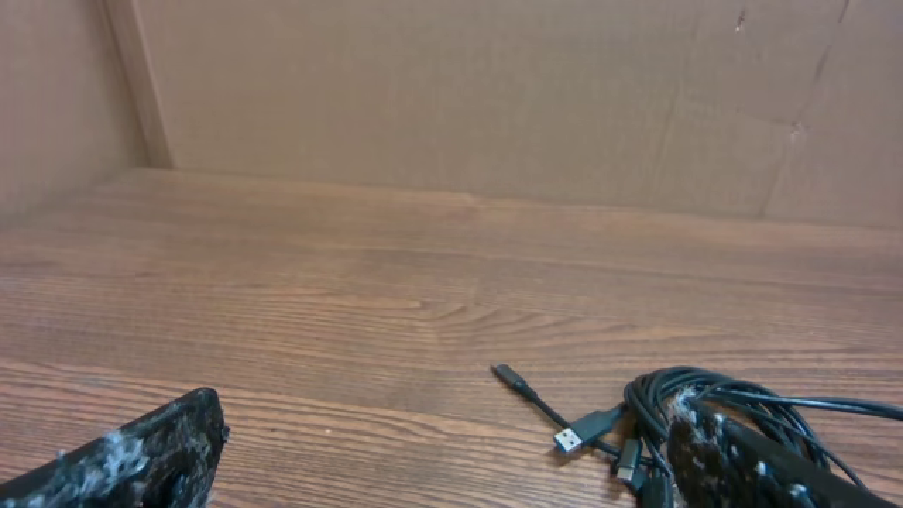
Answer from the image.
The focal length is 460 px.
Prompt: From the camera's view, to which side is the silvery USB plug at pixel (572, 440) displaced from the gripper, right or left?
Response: right

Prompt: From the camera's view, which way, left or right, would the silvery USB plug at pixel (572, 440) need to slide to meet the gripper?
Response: left

